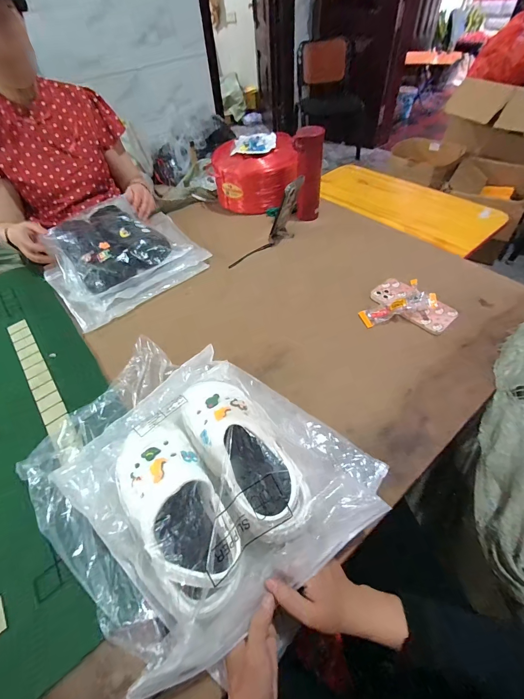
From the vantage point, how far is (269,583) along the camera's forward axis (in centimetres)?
33.5

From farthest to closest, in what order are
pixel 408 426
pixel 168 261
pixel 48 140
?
pixel 48 140 → pixel 168 261 → pixel 408 426

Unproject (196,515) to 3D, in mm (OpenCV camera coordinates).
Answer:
(-73, 185, 344)

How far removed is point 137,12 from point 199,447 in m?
2.40

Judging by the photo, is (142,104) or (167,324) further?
(142,104)

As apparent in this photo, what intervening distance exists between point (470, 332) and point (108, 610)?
703 millimetres

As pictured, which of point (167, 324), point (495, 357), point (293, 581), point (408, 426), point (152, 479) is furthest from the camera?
point (167, 324)

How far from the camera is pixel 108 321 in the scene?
68.2 centimetres

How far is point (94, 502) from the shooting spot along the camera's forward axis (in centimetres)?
38.9

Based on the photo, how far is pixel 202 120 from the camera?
6.583 ft

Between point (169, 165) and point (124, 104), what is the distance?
383mm

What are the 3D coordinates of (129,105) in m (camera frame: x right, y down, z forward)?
(-0.798, -1.469, 1.860)

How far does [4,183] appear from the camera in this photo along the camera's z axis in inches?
33.46

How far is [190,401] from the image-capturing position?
457 mm

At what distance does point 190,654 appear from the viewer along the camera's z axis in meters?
0.30

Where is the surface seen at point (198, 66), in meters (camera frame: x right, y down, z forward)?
(-0.389, -1.743, 1.901)

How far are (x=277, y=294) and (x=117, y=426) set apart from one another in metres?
0.43

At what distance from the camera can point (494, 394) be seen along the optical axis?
519 millimetres

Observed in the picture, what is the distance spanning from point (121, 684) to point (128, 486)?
202 millimetres

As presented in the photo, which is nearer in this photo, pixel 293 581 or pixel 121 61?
pixel 293 581

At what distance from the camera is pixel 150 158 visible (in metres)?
2.01

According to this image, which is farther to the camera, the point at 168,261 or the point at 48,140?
the point at 48,140

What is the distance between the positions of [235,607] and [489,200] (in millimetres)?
1711
